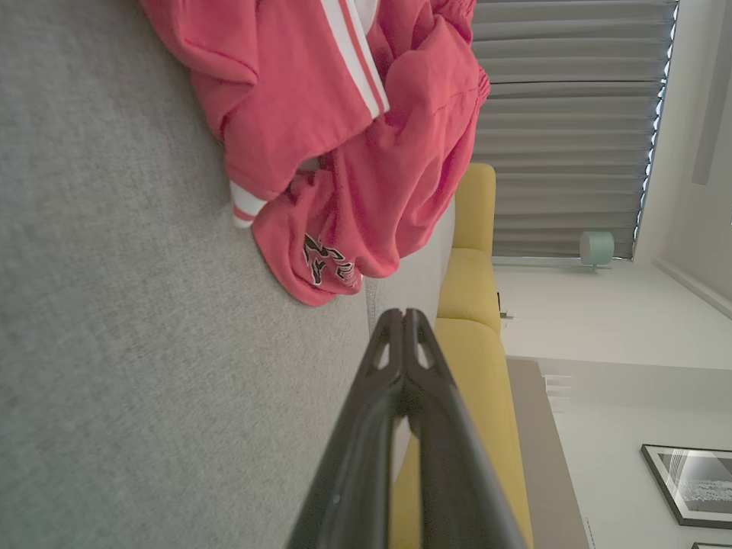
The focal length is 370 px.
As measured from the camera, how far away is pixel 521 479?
955 millimetres

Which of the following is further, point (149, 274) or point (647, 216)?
point (647, 216)

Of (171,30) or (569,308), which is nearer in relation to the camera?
(171,30)

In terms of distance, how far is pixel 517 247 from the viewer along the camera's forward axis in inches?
144.30

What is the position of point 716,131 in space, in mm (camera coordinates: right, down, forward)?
(2740, -1134, 2645)

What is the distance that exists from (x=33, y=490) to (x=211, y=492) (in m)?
0.077

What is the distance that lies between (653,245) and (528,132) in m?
1.602

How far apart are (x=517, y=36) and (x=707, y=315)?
2.619 metres

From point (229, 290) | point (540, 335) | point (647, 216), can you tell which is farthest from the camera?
point (647, 216)

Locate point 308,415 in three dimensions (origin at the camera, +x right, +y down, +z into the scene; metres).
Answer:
(-0.039, 0.096, 0.253)

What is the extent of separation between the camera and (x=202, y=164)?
15.9 centimetres

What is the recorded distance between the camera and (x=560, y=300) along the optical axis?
263.6 cm

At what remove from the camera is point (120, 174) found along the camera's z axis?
0.412ft

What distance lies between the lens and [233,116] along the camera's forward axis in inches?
5.78

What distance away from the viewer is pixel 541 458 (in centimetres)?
131.6

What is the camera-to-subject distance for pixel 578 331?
2.179m

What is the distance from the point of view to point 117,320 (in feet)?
0.411

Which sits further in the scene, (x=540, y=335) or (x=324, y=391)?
(x=540, y=335)

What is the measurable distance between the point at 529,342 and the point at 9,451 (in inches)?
90.11

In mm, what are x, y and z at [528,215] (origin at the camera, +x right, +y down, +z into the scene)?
(1575, -576, 3527)

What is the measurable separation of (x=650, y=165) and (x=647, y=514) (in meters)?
2.965

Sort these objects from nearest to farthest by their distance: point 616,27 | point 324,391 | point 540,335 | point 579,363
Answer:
point 324,391 < point 579,363 < point 540,335 < point 616,27

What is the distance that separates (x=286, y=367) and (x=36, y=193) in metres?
0.148
